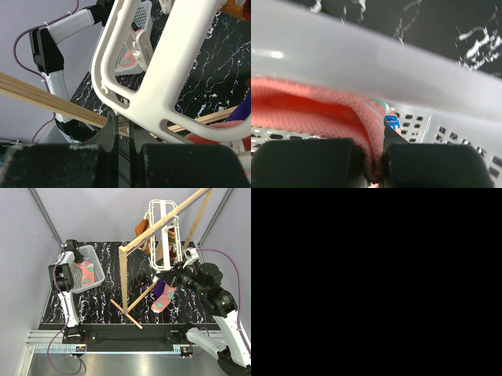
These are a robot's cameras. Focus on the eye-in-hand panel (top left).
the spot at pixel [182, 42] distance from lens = 91mm
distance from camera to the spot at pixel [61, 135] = 794mm
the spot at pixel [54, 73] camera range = 501mm
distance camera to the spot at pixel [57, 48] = 478mm
